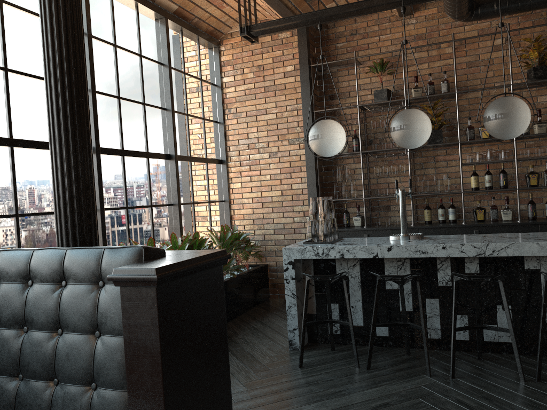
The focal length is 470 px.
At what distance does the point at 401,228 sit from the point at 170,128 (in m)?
2.79

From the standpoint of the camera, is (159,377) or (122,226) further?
(122,226)

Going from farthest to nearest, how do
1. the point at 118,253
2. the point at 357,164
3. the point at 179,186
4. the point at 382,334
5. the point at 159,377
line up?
1. the point at 357,164
2. the point at 179,186
3. the point at 382,334
4. the point at 118,253
5. the point at 159,377

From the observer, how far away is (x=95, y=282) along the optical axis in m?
1.70

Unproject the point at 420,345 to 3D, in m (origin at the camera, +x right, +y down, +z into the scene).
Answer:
(1.22, 1.17, 3.94)

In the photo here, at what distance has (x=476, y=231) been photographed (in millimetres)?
5225

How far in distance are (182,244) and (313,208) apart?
1.30 m

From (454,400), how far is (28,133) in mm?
3554

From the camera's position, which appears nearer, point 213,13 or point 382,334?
point 382,334

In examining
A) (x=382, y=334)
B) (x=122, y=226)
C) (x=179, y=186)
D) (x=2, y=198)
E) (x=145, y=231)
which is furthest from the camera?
(x=179, y=186)

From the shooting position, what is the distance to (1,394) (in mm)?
1769

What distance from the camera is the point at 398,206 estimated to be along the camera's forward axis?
602 centimetres

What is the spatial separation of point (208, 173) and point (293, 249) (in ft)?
7.96

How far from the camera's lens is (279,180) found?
619 centimetres

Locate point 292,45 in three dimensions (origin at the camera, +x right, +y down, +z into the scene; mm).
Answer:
(242, -2045, 6054)

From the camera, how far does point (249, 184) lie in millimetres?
6357

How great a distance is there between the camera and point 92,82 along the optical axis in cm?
418

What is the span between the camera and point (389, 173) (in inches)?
232

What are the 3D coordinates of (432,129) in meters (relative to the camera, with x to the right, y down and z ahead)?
(1.86, -0.88, 5.54)

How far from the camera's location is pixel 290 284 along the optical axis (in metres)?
4.11

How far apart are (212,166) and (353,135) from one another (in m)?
1.90

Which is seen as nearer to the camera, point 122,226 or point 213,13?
point 122,226

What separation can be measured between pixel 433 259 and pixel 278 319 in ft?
6.60
